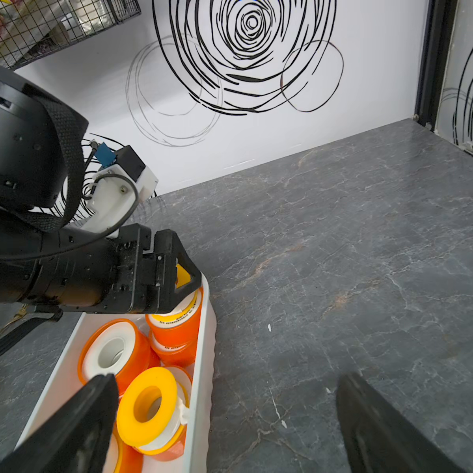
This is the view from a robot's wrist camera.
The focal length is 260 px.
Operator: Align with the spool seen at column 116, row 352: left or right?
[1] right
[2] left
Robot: 2
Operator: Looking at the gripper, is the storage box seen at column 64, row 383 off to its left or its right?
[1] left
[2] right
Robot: 1
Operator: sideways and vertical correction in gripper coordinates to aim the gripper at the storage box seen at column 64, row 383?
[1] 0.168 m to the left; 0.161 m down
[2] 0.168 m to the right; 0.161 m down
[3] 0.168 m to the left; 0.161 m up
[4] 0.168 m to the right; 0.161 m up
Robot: 1
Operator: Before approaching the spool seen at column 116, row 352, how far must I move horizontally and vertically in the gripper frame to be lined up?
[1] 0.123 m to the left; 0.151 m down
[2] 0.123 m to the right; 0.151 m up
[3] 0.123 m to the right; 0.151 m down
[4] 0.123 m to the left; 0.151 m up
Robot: 1
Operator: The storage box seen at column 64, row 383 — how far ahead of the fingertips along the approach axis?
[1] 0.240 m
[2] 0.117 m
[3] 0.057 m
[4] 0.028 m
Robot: 2
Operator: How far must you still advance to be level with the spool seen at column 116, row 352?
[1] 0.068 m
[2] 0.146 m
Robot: 2
